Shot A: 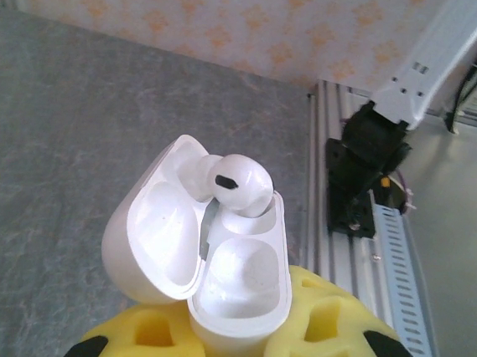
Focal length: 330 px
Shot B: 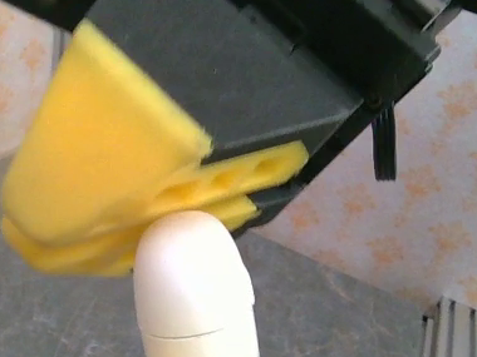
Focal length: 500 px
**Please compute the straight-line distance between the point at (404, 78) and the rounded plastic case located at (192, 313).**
Straight line: 73 mm.

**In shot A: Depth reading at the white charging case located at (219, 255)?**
It's 79 mm away.

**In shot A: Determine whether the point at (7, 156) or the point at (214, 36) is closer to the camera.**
the point at (7, 156)

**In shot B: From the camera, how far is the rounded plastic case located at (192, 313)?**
Somewhere near 79 mm.

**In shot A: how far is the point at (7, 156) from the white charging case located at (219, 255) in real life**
Roughly 476 mm.

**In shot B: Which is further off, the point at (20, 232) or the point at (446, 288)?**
My answer is the point at (446, 288).

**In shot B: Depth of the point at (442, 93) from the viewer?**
It's 679 mm away.

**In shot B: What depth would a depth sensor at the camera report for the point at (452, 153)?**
Roughly 699 mm.

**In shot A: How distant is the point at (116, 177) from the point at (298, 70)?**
I'd say 486 mm.

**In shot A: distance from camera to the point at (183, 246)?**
That's 72 mm.

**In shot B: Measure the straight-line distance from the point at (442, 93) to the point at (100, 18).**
They're about 663 mm apart.

